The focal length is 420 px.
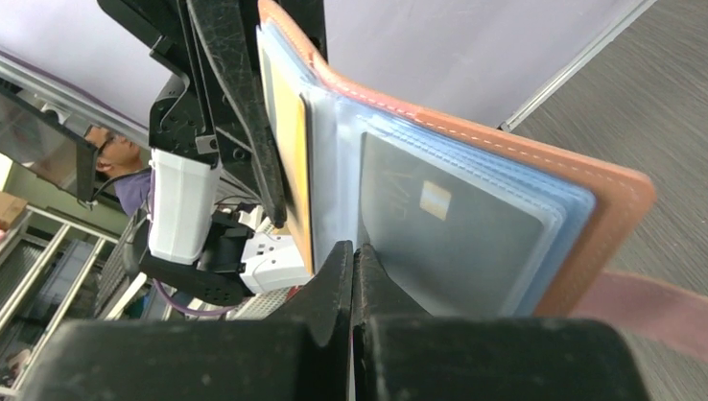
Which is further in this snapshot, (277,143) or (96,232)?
(96,232)

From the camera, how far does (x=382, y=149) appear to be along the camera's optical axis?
108 millimetres

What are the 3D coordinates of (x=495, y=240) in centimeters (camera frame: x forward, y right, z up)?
(9.4, 3.2, -0.9)

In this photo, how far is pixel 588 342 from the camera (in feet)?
0.110

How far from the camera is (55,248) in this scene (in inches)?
142.72

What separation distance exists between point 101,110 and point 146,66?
4.27 inches

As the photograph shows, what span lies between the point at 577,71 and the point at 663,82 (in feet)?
0.434

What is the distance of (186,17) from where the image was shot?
0.210 m

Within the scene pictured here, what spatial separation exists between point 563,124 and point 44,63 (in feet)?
2.489

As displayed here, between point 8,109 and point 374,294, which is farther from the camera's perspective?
point 8,109

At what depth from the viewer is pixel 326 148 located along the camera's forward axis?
0.125 metres

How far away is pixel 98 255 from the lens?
3790 millimetres

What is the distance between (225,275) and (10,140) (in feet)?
1.509

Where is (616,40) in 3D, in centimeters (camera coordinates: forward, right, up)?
(54.8, 35.3, 21.5)

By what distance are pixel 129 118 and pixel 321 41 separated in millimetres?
607

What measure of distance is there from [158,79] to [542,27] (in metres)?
0.600

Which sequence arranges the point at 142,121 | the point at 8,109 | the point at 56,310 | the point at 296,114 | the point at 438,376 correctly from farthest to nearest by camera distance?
the point at 56,310
the point at 142,121
the point at 8,109
the point at 296,114
the point at 438,376

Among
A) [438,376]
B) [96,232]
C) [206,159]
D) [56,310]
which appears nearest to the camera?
[438,376]

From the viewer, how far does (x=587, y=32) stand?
2.100 feet

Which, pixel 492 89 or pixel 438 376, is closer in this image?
pixel 438 376

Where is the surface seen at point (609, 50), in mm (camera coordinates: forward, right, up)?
(550, 345, 203)

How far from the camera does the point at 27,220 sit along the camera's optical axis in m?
3.588

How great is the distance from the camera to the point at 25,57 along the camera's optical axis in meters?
0.615
